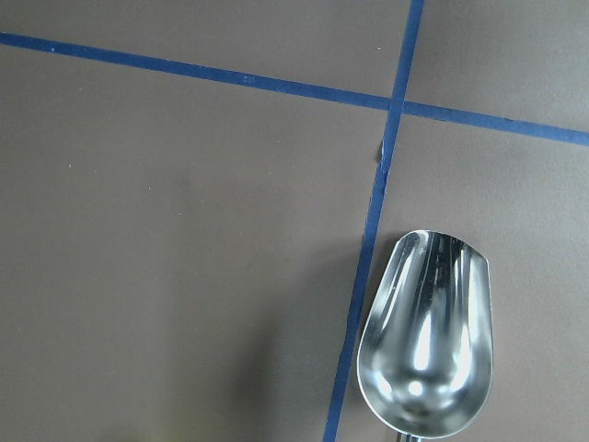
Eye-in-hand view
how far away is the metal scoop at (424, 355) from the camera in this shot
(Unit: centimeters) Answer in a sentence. In this image, the depth of the metal scoop at (424, 355) is roughly 32.7 centimeters.
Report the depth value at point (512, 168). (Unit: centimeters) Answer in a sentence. Point (512, 168) appears at a camera distance of 33.5 centimeters.
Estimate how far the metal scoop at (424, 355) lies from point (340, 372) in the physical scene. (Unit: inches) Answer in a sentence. The distance separating point (340, 372) and the metal scoop at (424, 355) is roughly 2.8 inches.
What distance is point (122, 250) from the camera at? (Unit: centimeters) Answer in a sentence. The z-distance from the camera to point (122, 250) is 36.1 centimeters.
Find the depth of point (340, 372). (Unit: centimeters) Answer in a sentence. The depth of point (340, 372) is 35.4 centimeters.
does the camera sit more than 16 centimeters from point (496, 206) yes
